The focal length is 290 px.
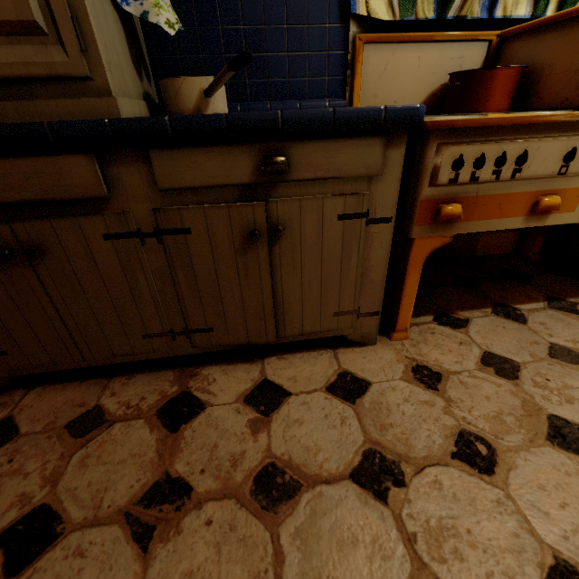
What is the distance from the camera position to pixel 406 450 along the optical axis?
31.4 inches

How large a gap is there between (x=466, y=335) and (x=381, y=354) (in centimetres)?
38

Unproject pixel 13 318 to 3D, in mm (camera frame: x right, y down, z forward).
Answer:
(-843, 90, 883)

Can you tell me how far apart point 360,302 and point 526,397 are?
0.59 metres

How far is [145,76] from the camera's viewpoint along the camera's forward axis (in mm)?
1038

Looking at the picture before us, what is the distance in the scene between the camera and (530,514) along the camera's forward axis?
0.66 m

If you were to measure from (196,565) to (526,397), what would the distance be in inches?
40.5

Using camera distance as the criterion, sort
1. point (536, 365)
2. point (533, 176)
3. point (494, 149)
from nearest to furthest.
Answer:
point (494, 149) → point (533, 176) → point (536, 365)

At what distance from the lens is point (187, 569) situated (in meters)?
0.60

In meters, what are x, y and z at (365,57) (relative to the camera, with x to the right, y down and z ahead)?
(0.31, -0.94, 1.17)

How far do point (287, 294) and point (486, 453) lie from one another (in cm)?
71

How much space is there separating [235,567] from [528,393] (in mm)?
975

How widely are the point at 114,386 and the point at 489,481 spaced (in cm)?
117

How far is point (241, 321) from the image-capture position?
0.99 metres

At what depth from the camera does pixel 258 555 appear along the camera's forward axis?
2.03 ft

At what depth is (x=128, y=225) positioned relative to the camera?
0.79 meters

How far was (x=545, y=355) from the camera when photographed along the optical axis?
1071mm

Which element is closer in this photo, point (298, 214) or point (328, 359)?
point (298, 214)

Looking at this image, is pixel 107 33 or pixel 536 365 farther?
pixel 536 365

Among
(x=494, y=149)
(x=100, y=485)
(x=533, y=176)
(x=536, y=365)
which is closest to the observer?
(x=100, y=485)

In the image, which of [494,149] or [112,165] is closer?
[112,165]

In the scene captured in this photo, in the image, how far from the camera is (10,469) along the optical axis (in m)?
0.80

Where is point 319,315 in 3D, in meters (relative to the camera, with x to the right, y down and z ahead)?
(0.11, 0.09, 1.04)
